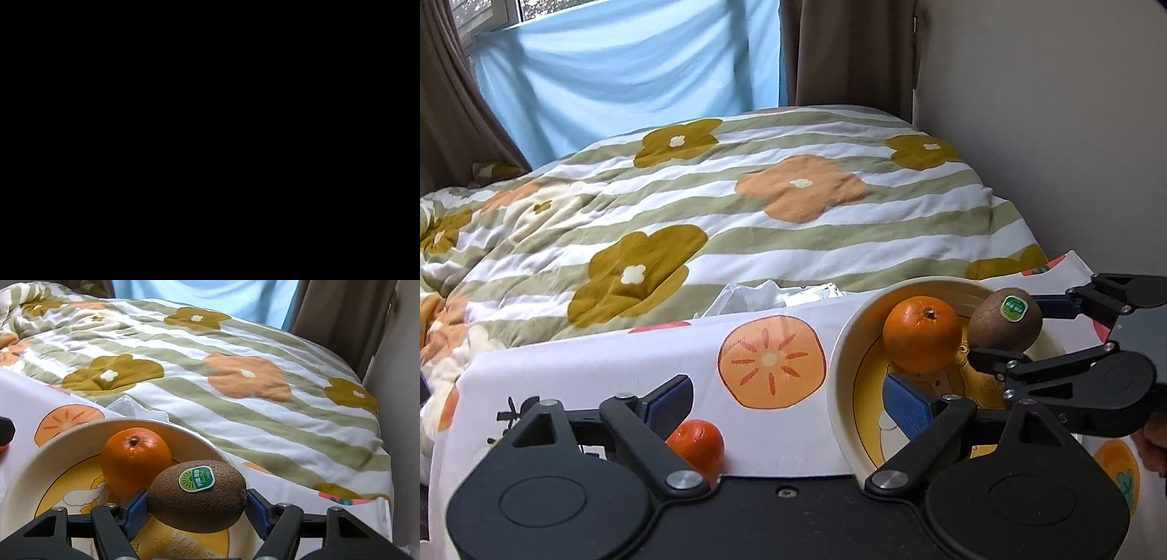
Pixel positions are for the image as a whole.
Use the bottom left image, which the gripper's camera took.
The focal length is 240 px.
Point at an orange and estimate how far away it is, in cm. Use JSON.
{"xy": [136, 459], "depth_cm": 17.3}
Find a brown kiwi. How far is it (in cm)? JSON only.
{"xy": [197, 494], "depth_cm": 11.9}
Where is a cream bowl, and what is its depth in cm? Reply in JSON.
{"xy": [25, 477], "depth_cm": 16.3}
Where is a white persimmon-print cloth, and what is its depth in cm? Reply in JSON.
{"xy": [22, 400], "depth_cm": 27.3}
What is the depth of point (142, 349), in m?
0.76
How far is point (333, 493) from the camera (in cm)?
43.3
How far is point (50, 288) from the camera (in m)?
1.08
